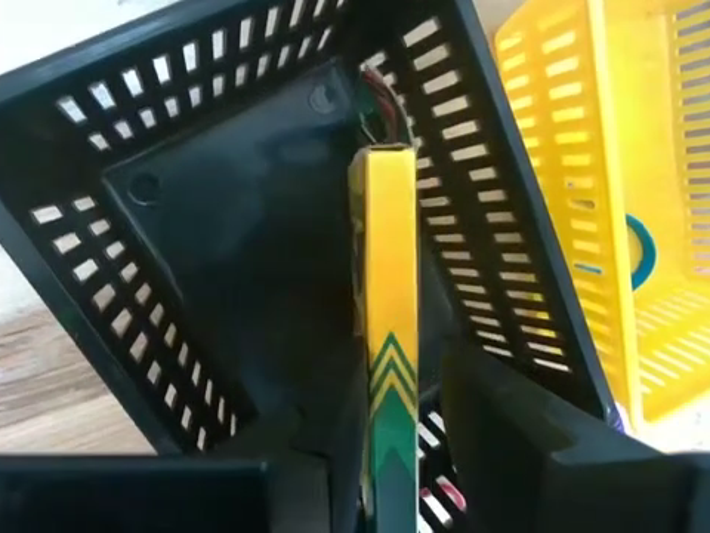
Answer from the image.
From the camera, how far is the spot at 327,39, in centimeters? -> 13.9
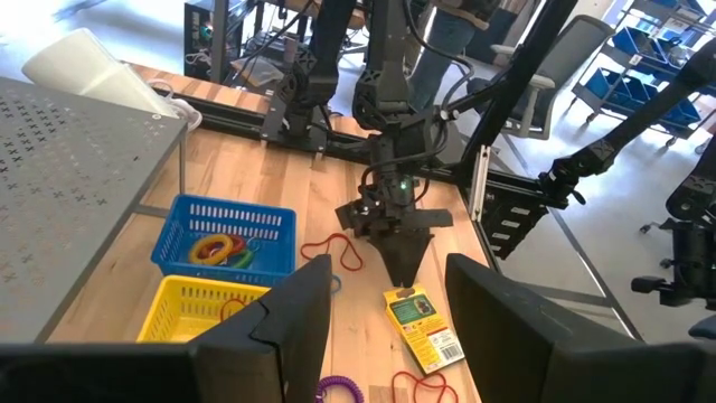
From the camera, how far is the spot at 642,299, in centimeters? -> 218.9
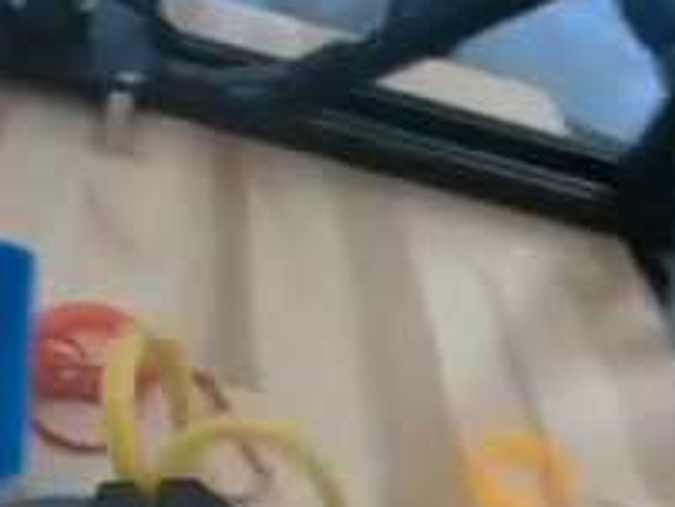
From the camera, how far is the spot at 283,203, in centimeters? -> 59.4
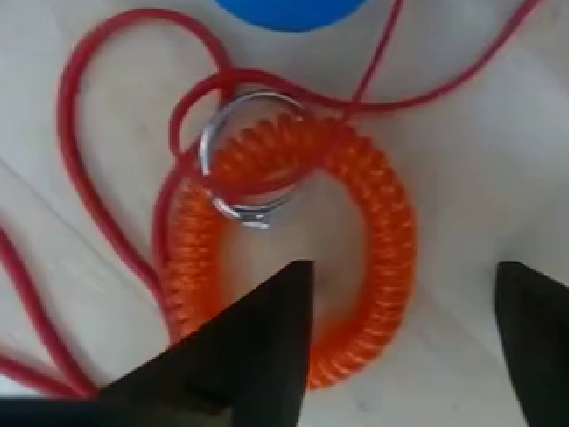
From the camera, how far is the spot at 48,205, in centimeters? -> 11.9
